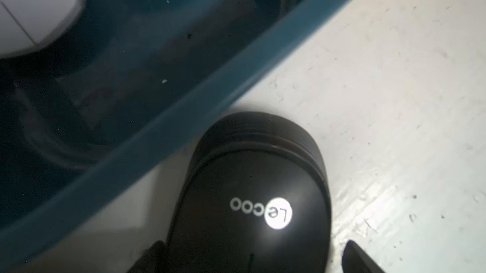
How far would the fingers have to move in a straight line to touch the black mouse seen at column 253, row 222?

3.0 cm

